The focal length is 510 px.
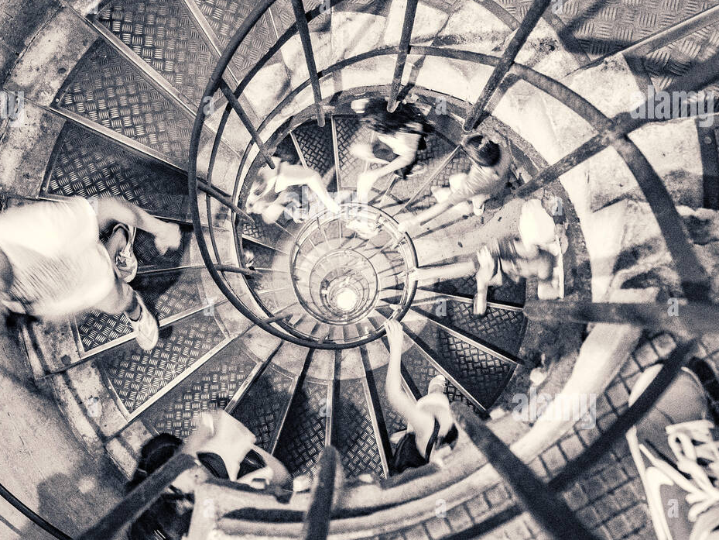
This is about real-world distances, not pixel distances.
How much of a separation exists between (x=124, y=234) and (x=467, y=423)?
3.00 metres

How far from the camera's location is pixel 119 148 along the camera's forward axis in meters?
4.28

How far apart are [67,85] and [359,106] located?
2.61 m

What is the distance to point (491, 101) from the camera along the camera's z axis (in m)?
3.97

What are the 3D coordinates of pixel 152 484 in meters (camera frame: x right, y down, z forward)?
(-1.26, 1.30, 3.10)

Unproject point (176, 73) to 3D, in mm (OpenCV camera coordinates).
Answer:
(-1548, -1664, 4155)

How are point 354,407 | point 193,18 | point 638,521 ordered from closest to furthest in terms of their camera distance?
point 638,521 → point 193,18 → point 354,407

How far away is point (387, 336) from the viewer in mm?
4892

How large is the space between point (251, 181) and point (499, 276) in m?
2.41

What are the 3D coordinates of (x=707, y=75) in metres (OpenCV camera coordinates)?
(1.65, -0.93, 2.51)

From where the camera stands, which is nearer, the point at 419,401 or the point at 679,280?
the point at 679,280

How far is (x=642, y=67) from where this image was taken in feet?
11.0

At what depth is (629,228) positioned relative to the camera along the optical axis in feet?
10.8

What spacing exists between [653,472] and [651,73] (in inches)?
94.5

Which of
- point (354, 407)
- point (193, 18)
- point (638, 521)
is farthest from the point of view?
point (354, 407)

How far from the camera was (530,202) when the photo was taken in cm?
420

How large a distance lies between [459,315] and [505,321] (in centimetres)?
39

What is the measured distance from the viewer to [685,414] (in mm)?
2952

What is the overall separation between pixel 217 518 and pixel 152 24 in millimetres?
3851

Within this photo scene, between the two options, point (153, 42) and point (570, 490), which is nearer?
point (570, 490)

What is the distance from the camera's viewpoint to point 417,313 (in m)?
4.84

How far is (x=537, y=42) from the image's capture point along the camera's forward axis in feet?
12.0

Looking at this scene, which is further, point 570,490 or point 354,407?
point 354,407
